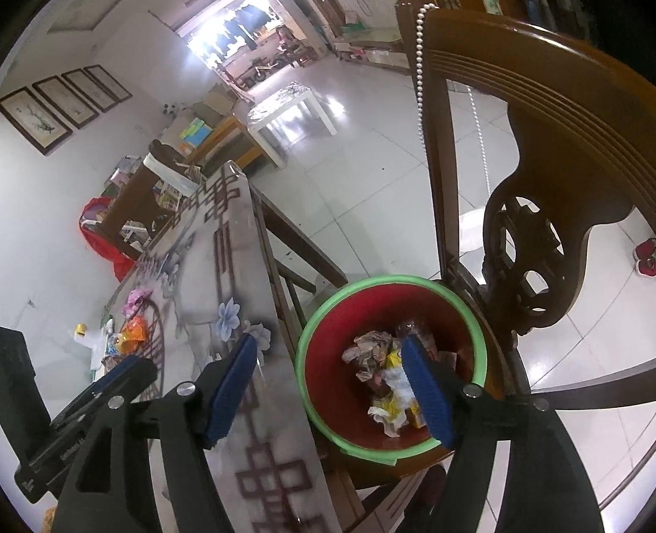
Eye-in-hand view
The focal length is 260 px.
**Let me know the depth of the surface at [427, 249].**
41.4 inches

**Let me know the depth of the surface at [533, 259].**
8.4 inches

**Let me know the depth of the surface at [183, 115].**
92.5 inches

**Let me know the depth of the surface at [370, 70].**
88.9 inches

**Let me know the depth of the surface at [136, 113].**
71.9 inches

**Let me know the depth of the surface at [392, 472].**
15.4 inches

